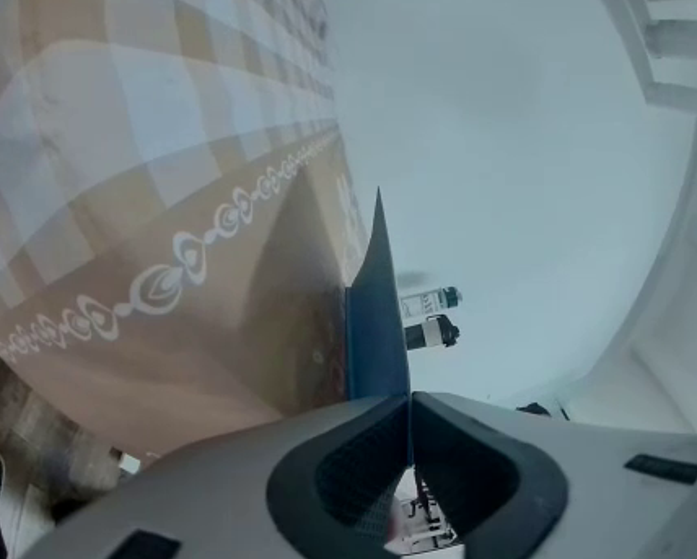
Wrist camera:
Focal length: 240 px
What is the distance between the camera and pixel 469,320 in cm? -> 97.0 cm
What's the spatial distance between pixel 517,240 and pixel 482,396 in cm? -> 124.4 cm
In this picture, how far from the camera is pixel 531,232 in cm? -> 70.4 cm
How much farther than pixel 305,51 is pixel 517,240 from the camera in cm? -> 42.9 cm
